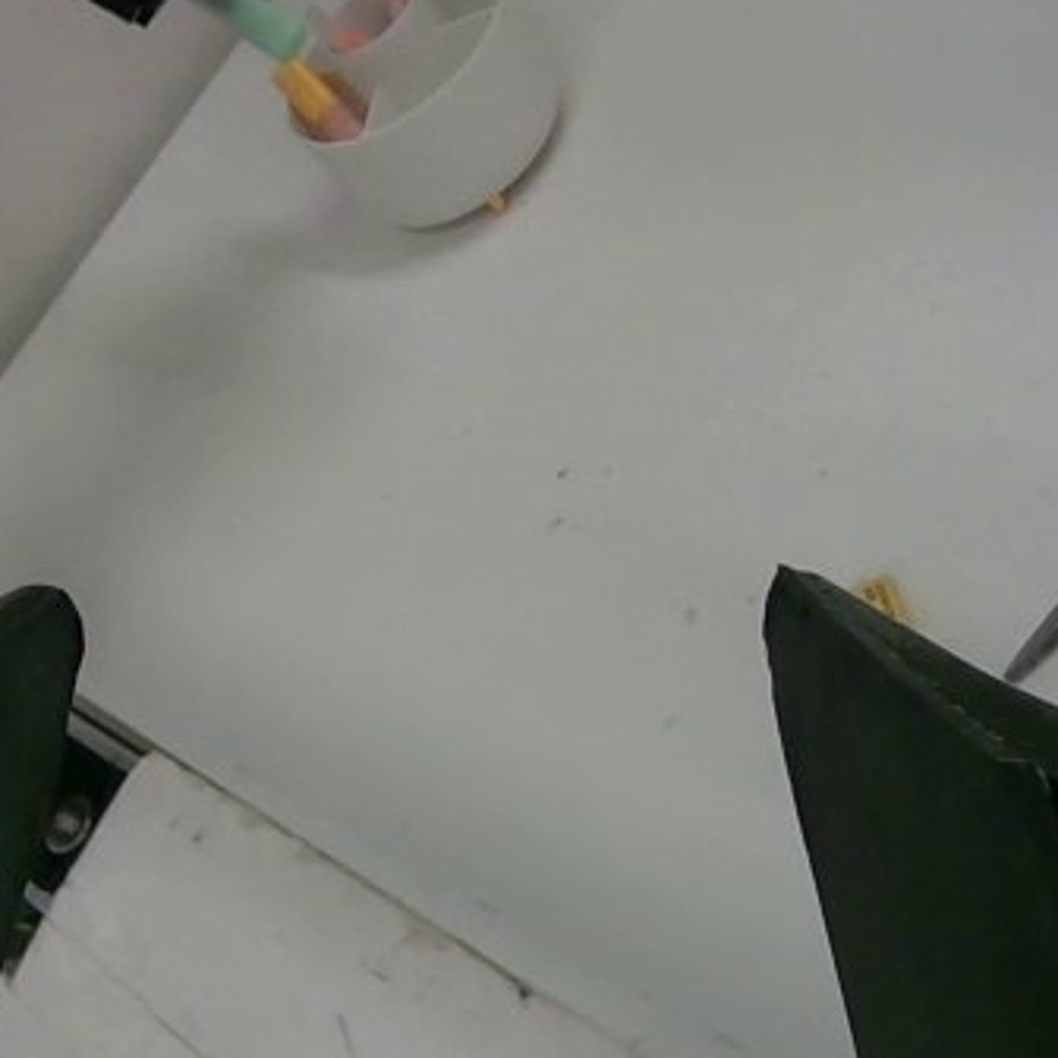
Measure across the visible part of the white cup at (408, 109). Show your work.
Actual span ~ 14.0 cm
Endpoints: (330, 172), (527, 14)
Span in the image = sqrt((527 - 330)**2 + (172 - 14)**2) = 253 px
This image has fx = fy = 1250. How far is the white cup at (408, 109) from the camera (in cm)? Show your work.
Distance from the camera = focal length * actual span / span in the image = 1250 * 14.0 / 253 = 69.2 cm
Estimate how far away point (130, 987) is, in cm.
56.9
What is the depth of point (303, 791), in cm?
57.8
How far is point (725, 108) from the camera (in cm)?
67.7
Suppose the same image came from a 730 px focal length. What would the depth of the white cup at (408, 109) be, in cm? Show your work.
Distance from the camera = focal length * actual span / span in the image = 730 * 14.0 / 253 = 40.4 cm
